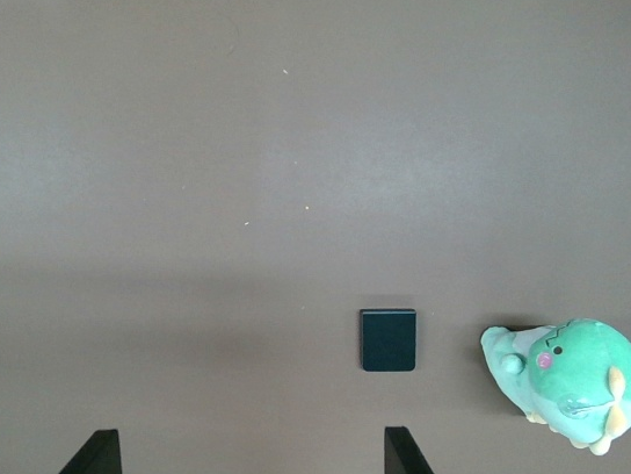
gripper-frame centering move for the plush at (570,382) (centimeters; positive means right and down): 29.5, 7.9
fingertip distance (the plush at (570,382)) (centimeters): 40.1
